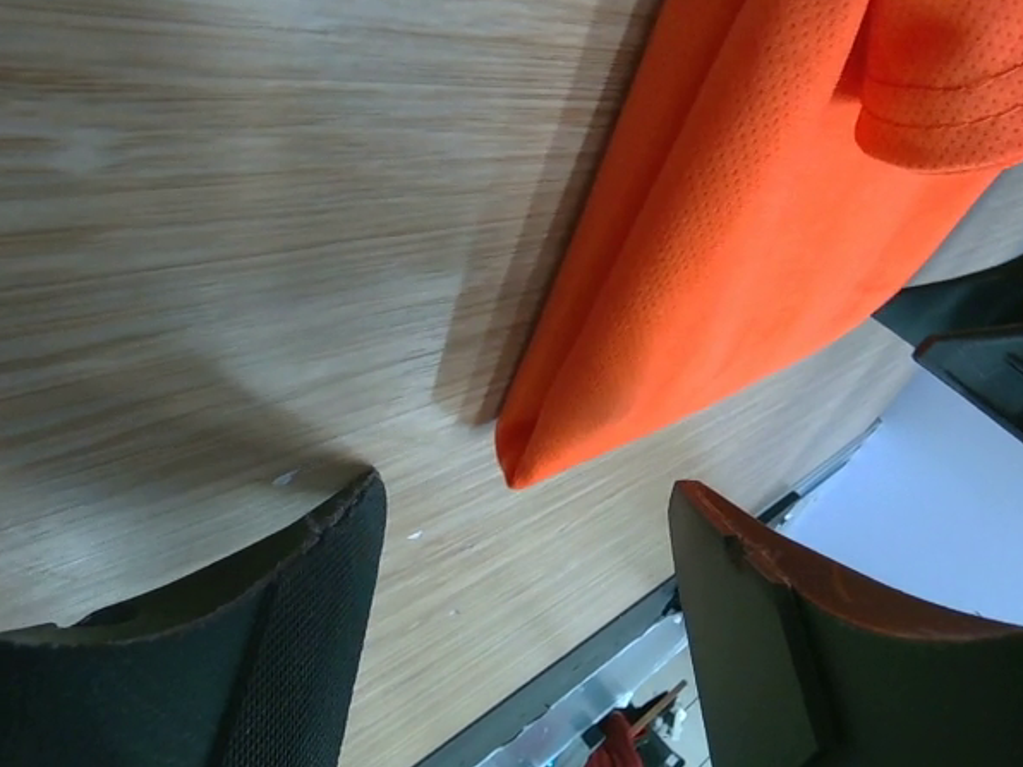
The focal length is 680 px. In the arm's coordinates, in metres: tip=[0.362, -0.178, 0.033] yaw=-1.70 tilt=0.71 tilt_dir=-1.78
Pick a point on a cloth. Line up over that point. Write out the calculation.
Cloth: pixel (809, 131)
Where the gripper would land: (468, 418)
Error right in the image ≈ 0.050 m
Error up in the image ≈ 0.070 m
Image right, in the arm's axes = (cos(yaw), sin(yaw)) = (cos(-1.70), sin(-1.70)) = (-0.129, -0.992)
Image up, in the arm's axes = (-sin(yaw), cos(yaw)) = (0.992, -0.129)
Move = error right * image right + error up * image up = 0.050 * (-0.129, -0.992) + 0.070 * (0.992, -0.129) = (0.063, -0.059) m
Goal = tip + move = (0.362, -0.178) + (0.063, -0.059) = (0.425, -0.237) m
Length of the move = sqrt(0.063^2 + (-0.059)^2) = 0.086 m
Lined up before moving (within 0.02 m)? 0.086 >= 0.02, so no
